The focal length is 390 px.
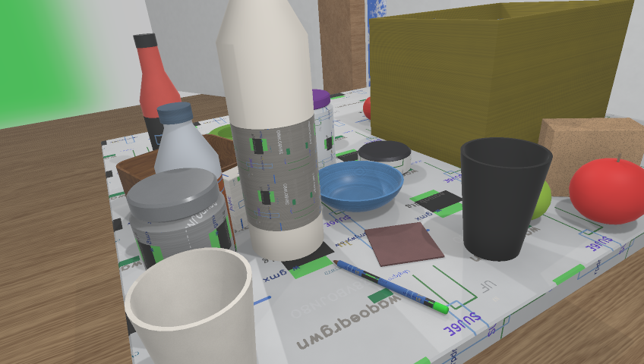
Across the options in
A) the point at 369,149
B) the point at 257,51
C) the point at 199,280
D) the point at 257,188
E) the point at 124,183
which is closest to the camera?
the point at 199,280

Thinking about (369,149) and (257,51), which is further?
(369,149)

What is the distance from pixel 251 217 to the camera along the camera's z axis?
42.7cm

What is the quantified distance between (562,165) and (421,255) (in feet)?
0.78

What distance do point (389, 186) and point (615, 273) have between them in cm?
136.2

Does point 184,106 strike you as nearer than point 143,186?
No

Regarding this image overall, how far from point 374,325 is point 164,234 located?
7.63 inches

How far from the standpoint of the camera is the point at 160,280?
0.864 feet

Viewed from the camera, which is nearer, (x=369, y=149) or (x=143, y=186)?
(x=143, y=186)

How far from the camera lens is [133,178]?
1.646ft

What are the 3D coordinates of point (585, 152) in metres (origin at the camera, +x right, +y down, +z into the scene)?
(0.331, -0.038, 0.489)

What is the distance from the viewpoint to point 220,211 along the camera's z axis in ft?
0.98

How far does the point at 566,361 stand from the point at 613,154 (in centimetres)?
91.0

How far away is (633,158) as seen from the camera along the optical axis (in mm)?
482

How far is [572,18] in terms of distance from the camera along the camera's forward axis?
592 mm

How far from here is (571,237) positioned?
17.28 inches

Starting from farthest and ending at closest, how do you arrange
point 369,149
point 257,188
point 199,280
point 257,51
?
point 369,149
point 257,188
point 257,51
point 199,280

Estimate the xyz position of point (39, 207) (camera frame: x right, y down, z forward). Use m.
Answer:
(-1.636, 0.147, 2.253)

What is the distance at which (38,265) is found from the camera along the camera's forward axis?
1735mm

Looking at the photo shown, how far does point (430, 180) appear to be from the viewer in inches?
23.24

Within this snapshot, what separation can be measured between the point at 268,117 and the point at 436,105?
35.8 centimetres

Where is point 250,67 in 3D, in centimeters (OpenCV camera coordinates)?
(-6.3, -10.1, 34.5)

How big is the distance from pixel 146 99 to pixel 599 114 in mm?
815
